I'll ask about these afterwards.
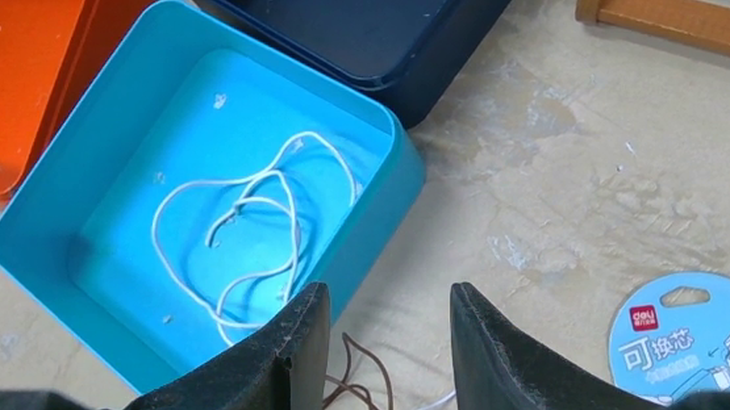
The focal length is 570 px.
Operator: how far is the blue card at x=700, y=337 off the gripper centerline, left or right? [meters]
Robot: 0.146 metres to the right.
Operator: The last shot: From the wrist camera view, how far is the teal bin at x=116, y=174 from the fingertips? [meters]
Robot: Approximately 0.293 metres.
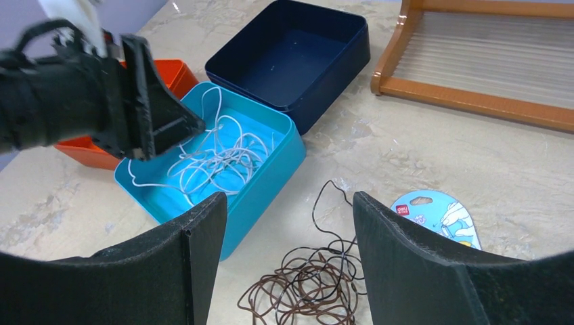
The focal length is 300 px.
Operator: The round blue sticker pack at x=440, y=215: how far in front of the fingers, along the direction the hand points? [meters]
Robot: Approximately 0.064 metres.
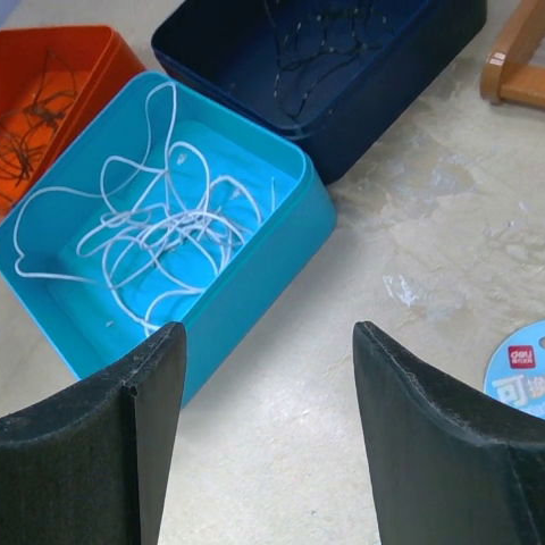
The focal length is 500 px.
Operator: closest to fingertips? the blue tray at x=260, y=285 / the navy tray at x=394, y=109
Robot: The blue tray.
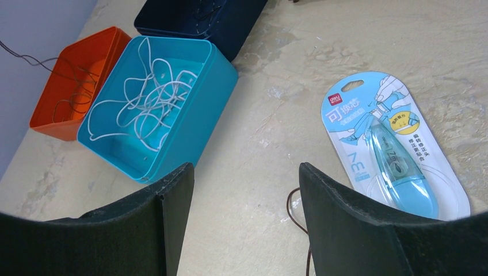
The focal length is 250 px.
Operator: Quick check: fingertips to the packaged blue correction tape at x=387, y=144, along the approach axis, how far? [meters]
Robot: Approximately 0.045 metres.
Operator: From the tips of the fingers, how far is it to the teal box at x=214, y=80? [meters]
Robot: Approximately 0.176 metres.
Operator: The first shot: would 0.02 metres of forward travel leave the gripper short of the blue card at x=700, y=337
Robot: Yes.
